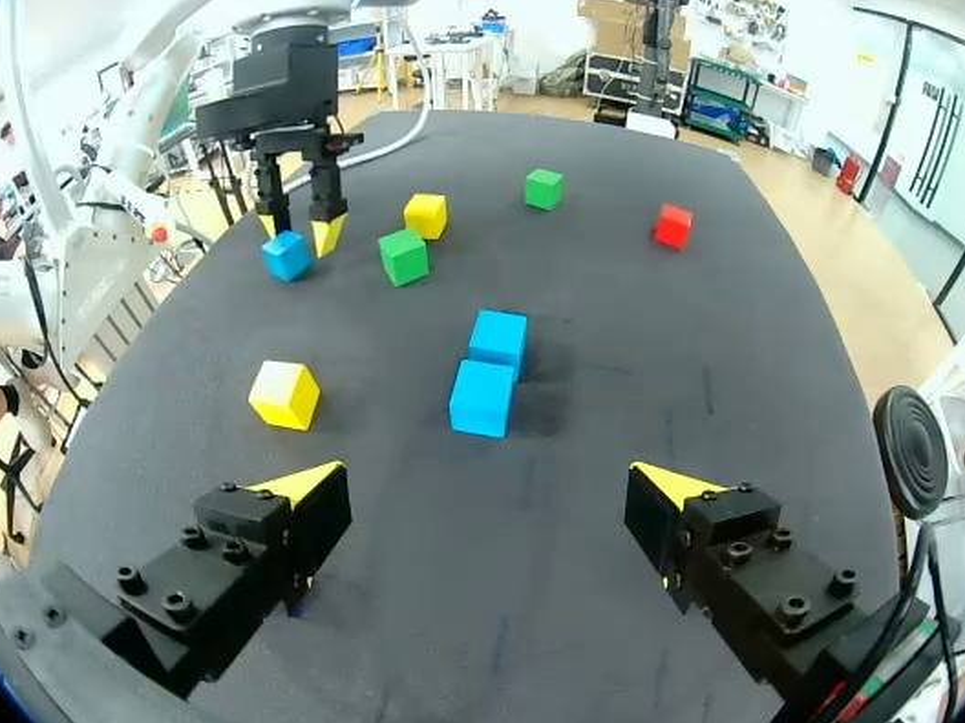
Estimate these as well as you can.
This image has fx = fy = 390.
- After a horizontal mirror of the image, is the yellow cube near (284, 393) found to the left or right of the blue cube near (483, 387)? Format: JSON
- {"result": "right"}
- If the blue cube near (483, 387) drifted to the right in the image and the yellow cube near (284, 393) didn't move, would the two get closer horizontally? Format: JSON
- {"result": "no"}
